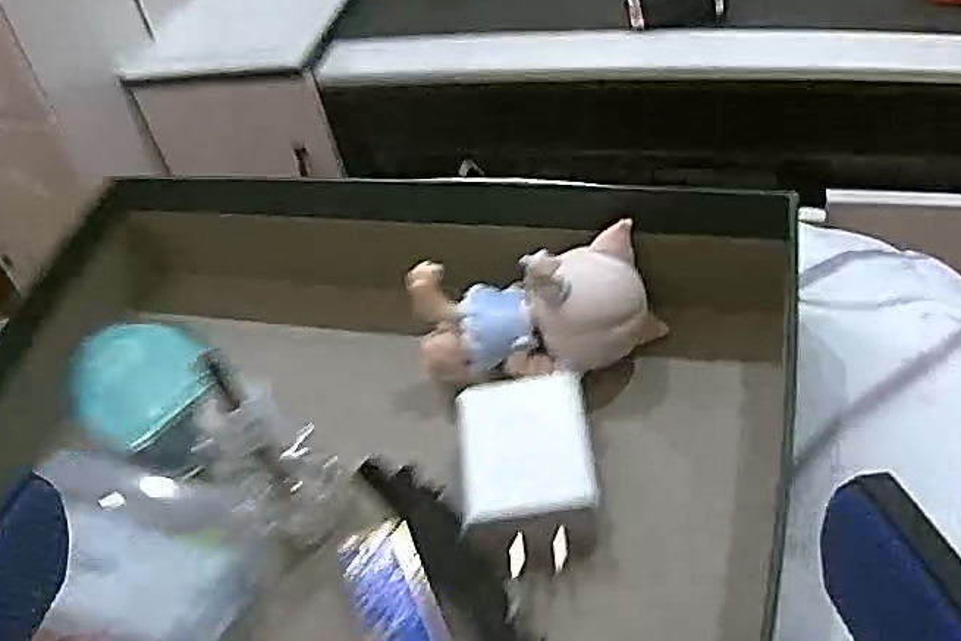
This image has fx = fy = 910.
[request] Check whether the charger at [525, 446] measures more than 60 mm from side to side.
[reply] no
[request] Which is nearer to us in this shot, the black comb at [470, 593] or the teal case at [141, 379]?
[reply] The black comb, it seems.
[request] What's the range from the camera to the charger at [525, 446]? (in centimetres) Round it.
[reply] Estimated at 27 cm.
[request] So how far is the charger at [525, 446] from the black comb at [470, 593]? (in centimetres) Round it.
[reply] ~5 cm
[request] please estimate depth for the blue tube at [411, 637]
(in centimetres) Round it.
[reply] I'd estimate 23 cm.
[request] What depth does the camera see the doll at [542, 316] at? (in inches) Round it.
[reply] It's roughly 12 in from the lens.
